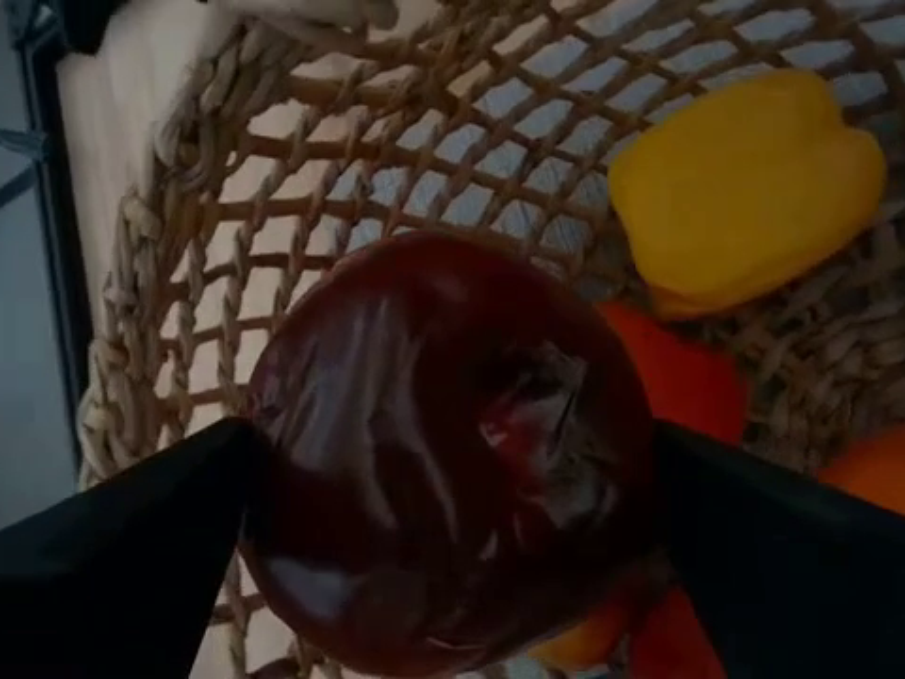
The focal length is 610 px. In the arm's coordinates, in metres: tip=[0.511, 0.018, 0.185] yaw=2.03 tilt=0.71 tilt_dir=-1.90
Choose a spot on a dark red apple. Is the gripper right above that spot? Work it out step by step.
Dark red apple: pixel (444, 453)
Going straight down, the gripper lands at: (457, 451)
Error right in the image ≈ 0.009 m, after correcting for the viewing angle (in raw pixels, the point is left of the landing spot)
Error up in the image ≈ 0.001 m
Image right, in the arm's axes = (cos(yaw), sin(yaw)) = (cos(2.03), sin(2.03)) = (-0.443, 0.896)
Image up, in the arm's axes = (-sin(yaw), cos(yaw)) = (-0.896, -0.443)
Move = error right × image right + error up × image up = 0.009 × (-0.443, 0.896) + 0.001 × (-0.896, -0.443) = (-0.005, 0.008) m
New position = tip + move = (0.511, 0.018) + (-0.005, 0.008) = (0.506, 0.026) m
Length of the move = √((-0.005)² + 0.008²) = 0.009 m
Lined up (within 0.02 m)? 0.009 < 0.02, so yes
